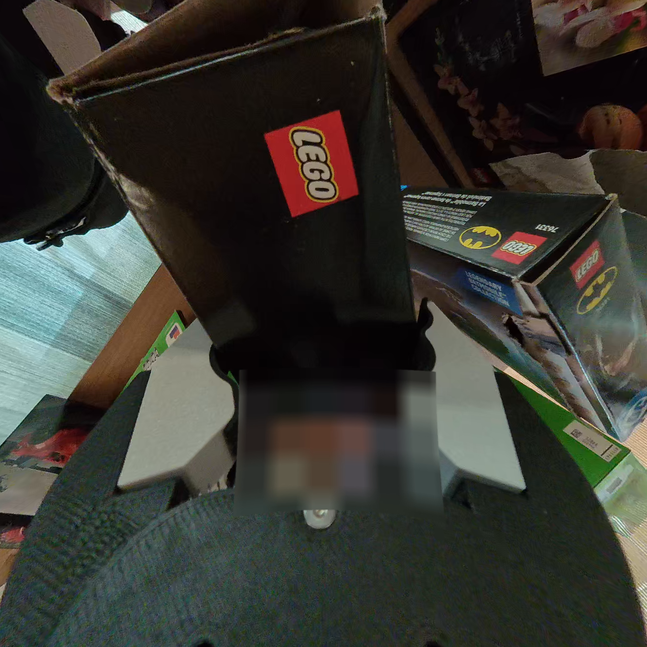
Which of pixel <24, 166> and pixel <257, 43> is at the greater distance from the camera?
pixel <24, 166>
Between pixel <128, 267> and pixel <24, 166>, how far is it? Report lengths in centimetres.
128.9
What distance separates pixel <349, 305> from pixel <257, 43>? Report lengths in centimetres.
6.6
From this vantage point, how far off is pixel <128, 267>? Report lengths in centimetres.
136.3
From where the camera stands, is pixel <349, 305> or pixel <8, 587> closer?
pixel <8, 587>
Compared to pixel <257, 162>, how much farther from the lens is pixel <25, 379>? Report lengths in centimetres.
143.2
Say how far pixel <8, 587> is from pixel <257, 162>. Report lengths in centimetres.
9.1
